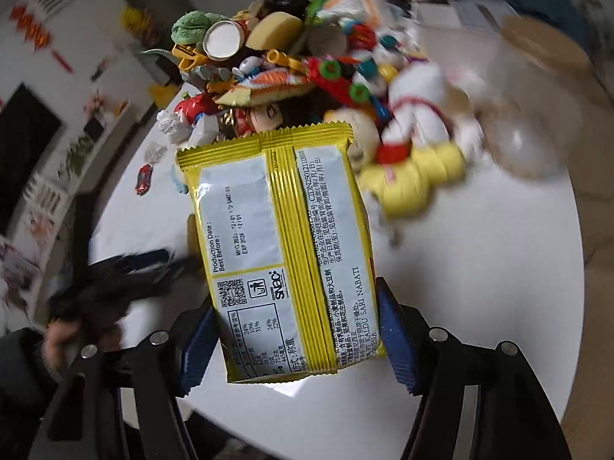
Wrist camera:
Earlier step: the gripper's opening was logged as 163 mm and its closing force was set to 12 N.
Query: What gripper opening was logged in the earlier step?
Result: 163 mm
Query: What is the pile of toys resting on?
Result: A white table
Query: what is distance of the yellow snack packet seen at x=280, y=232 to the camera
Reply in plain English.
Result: Somewhere near 10.1 centimeters.
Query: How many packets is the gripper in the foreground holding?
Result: One
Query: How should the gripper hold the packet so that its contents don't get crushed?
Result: Gently, with a light squeeze
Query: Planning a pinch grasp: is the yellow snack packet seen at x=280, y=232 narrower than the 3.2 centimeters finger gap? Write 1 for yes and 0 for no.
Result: 0
